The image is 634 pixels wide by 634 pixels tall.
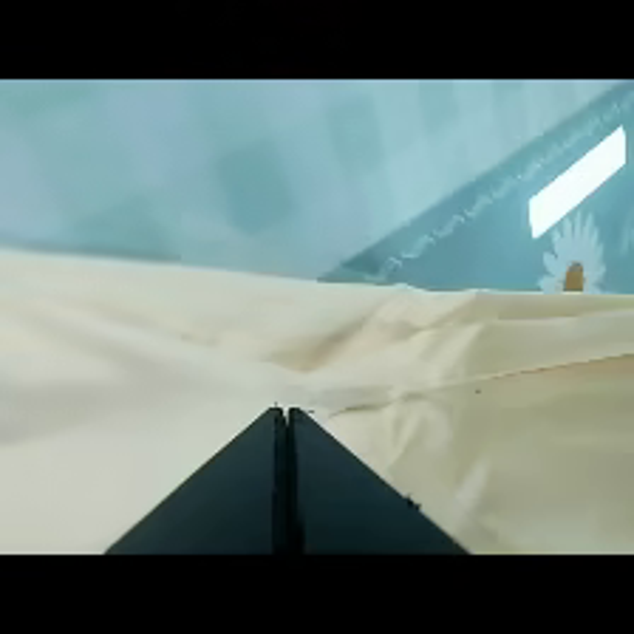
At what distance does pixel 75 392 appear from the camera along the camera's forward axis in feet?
0.926

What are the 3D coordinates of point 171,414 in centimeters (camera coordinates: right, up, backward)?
(-5.7, -4.0, -31.4)

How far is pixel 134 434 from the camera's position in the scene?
30.3 centimetres

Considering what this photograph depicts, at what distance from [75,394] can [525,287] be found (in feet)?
1.184

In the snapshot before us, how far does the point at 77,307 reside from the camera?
0.276 m

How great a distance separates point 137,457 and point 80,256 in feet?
0.310

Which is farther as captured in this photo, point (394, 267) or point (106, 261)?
point (394, 267)

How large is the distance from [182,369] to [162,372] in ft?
0.035

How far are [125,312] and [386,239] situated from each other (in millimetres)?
173

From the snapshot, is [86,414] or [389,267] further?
[389,267]

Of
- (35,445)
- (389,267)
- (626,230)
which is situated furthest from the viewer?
(626,230)

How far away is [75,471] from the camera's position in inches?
11.38

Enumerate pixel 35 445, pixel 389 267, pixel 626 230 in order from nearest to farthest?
1. pixel 35 445
2. pixel 389 267
3. pixel 626 230

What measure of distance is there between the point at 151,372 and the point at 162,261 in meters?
0.049

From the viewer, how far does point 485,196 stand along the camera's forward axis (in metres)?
0.464

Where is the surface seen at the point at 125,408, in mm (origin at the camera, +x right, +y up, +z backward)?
(-75, -36, -299)

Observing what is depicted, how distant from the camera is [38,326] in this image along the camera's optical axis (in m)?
0.266

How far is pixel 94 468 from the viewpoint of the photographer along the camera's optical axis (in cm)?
29.5

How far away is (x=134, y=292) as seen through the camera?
0.292 metres

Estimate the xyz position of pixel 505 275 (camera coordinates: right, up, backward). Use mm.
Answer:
(153, 38, -497)

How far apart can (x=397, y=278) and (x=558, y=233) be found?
20.1 cm

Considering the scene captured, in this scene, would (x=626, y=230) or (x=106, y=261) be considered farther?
(x=626, y=230)

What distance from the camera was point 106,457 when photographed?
297mm
